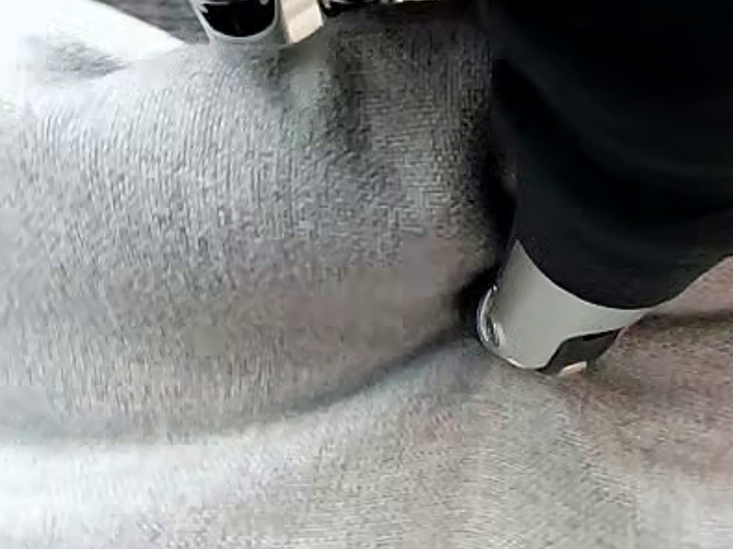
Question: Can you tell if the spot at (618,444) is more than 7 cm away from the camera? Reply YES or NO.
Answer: YES

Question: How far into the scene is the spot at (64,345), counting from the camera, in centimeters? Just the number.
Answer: 9.7

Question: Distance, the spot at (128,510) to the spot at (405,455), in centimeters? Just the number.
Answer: 5.1

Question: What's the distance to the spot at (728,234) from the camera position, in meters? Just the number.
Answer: 0.064

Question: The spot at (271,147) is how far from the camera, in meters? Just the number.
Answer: 0.080

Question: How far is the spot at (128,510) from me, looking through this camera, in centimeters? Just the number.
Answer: 11.1

